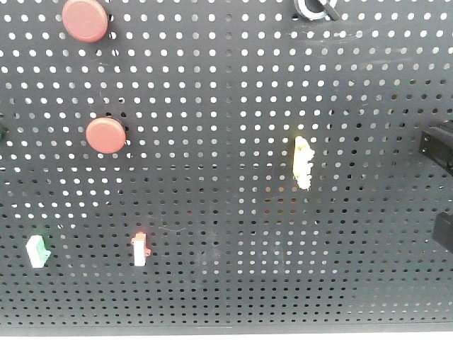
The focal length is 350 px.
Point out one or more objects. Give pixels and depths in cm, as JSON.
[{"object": "black white rotary knob", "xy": [308, 13], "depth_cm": 31.8}, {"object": "black perforated pegboard panel", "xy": [214, 100], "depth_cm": 36.6}]
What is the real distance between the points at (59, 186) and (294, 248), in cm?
29.8
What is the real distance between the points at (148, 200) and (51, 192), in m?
0.114
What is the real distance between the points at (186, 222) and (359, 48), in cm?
27.5
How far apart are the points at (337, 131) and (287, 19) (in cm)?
13.1
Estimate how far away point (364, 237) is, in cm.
44.8
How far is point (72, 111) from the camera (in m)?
0.367
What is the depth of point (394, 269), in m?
0.469
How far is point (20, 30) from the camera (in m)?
0.329
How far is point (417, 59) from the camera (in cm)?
35.2
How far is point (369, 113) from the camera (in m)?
0.379
